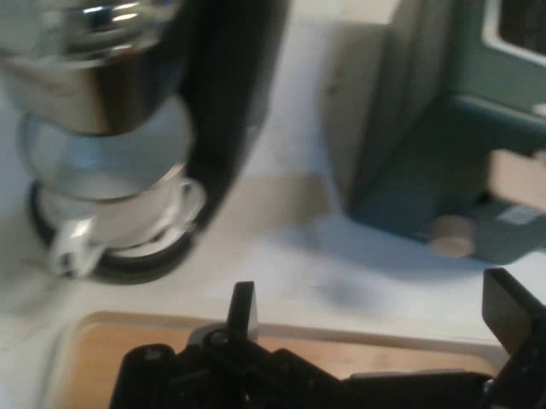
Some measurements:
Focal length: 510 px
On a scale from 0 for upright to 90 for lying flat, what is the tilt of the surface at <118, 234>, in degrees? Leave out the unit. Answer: 3
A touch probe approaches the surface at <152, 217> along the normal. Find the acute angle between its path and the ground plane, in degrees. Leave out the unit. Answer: 1
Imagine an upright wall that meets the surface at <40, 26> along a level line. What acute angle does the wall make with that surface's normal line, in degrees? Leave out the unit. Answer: 26
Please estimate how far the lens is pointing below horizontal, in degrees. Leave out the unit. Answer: 61
